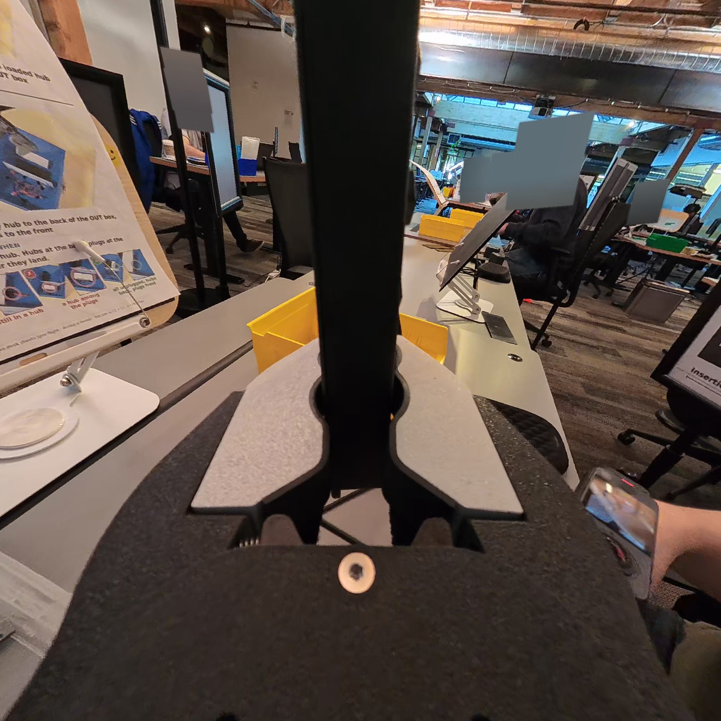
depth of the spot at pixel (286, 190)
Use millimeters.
Roughly 1341 millimeters.

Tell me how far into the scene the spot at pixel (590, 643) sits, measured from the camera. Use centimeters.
Close to 4.3 centimeters.

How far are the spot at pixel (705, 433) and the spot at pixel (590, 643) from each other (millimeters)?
About 1022 millimeters, straight-line.

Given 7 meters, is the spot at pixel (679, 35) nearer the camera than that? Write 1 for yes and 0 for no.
1

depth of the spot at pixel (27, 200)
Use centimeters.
Roughly 26.9 centimeters.

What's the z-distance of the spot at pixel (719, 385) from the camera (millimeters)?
Close to 622 millimeters.

